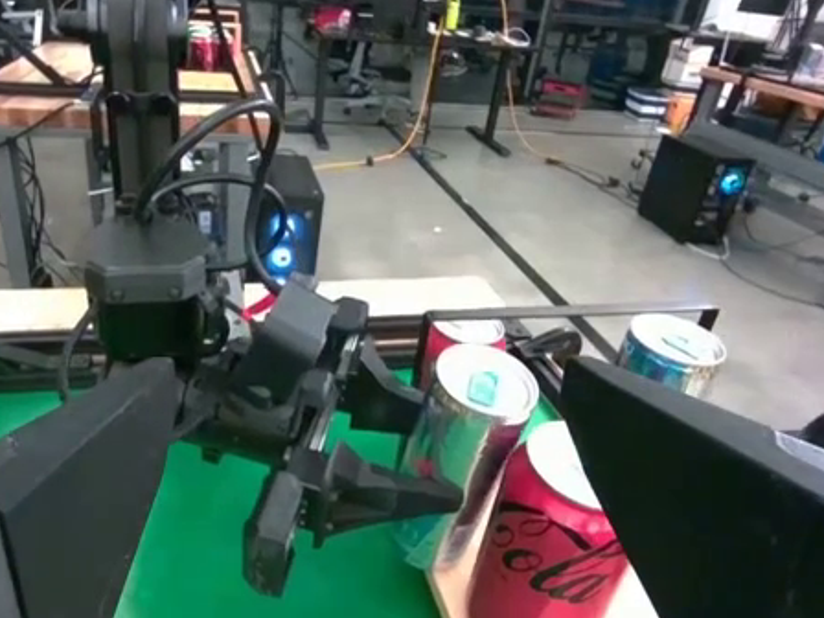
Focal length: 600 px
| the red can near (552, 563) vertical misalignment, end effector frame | 151mm down |
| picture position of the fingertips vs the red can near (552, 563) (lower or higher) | higher |
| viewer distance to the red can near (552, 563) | 262mm |
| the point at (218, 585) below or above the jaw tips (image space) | below |
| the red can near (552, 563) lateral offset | 89mm right |
